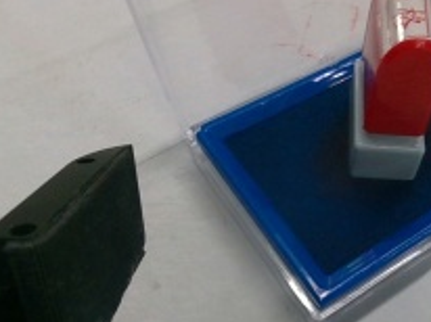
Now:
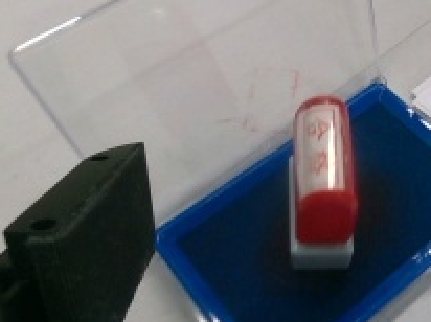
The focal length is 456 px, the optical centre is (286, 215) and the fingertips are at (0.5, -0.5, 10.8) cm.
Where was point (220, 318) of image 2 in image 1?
[268, 218]
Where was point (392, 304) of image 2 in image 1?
out of view
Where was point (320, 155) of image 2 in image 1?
[408, 12]
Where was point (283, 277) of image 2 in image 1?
[340, 182]
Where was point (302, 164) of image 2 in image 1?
[385, 24]
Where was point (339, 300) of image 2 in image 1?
[402, 210]
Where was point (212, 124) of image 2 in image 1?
[266, 47]
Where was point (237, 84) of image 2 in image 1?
[295, 14]
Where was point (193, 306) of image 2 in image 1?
[238, 206]
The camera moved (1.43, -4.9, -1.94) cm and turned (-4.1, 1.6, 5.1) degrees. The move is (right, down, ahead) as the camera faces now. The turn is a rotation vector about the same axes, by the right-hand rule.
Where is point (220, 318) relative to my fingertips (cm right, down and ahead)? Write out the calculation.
In image 1: (268, 218)
Lens distortion: small
Corrected for the turn = (268, 218) rotated by (4.1, -1.6, -5.1) degrees = (254, 188)
Shift in y = 188 - 318 = -130 px
Pixels from centre = 188 - 215 = -27 px
Depth = (focal length × move down - pixels from centre × move ahead) / shift = (456 × (-4.9) - (-27) × (-1.94)) / (-130) = (-2234.4 - 52.38) / (-130) = -2286.78 / (-130) = 17.6 cm
Right of the camera = (x - centre x) × depth / focal length = (220 - 286) × 17.6 / 456 = -2.5 cm
Down from the camera = (y - centre y) × depth / focal length = (318 - 215) × 17.6 / 456 = 4.0 cm
From the fingertips = (right, down, depth) - fingertips = (-2.5, 4.0, 17.6) - (0.5, -0.5, 10.8) = (-3.0, 4.5, 6.8) cm
Is that point where the fingertips would close? no
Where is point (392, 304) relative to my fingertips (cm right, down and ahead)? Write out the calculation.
In image 1: out of view, so can't triangulate
Estimated depth ≈ 18.1 cm
Right of the camera = (x - centre x) × depth / focal length = (392 - 286) × 18.1 / 456 = 4.2 cm
Down from the camera = (y - centre y) × depth / focal length = (304 - 215) × 18.1 / 456 = 3.5 cm
From the fingertips = (right, down, depth) - fingertips = (4.2, 3.5, 18.1) - (0.5, -0.5, 10.8) = (3.7, 4.0, 7.3) cm
Is that point where the fingertips would close? no
